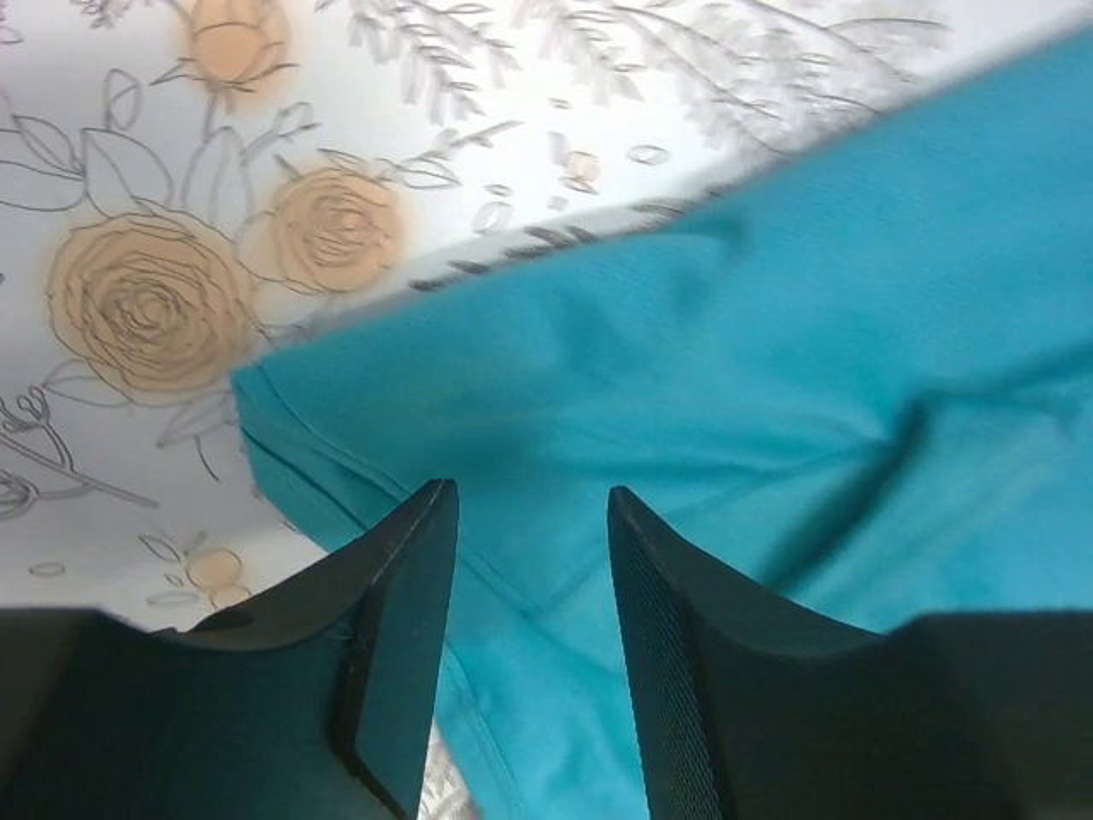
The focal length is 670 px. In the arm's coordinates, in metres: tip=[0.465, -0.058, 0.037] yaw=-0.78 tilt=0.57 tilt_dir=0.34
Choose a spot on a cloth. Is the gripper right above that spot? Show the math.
Cloth: pixel (832, 368)
Spot straight below the gripper: (506, 461)
Error right in the picture ≈ 0.088 m
Error up in the picture ≈ 0.019 m
Picture right, in the arm's axes = (cos(yaw), sin(yaw)) = (cos(-0.78), sin(-0.78)) = (0.711, -0.703)
Picture up, in the arm's axes = (-sin(yaw), cos(yaw)) = (0.703, 0.711)
Move = error right * picture right + error up * picture up = 0.088 * (0.711, -0.703) + 0.019 * (0.703, 0.711) = (0.076, -0.048) m
Target = tip + move = (0.465, -0.058) + (0.076, -0.048) = (0.541, -0.106) m
Length of the move = sqrt(0.076^2 + (-0.048)^2) = 0.090 m
Lined up (within 0.02 m)? 0.090 >= 0.02, so no
